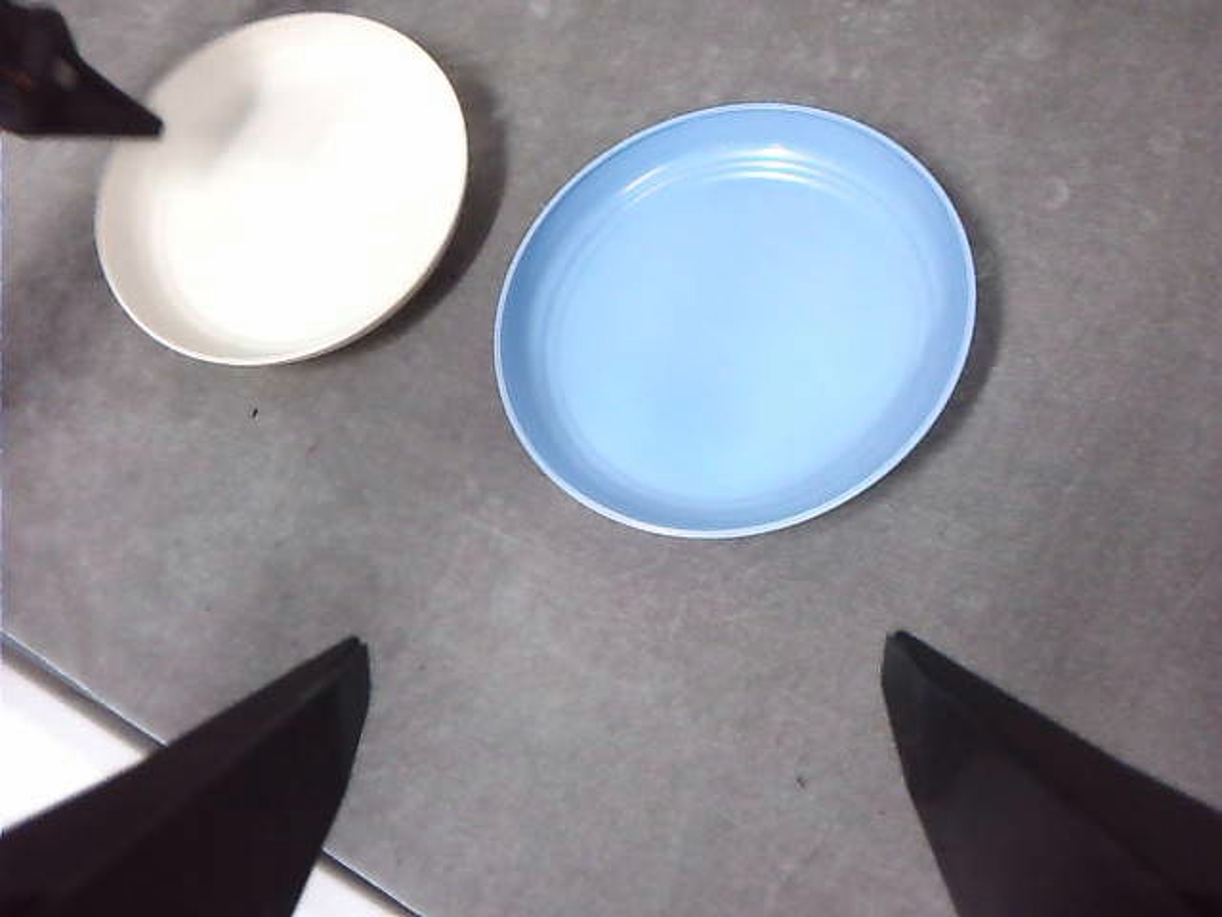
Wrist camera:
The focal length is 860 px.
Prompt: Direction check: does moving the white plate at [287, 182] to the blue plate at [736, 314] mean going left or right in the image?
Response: right

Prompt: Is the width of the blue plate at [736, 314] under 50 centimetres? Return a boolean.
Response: True

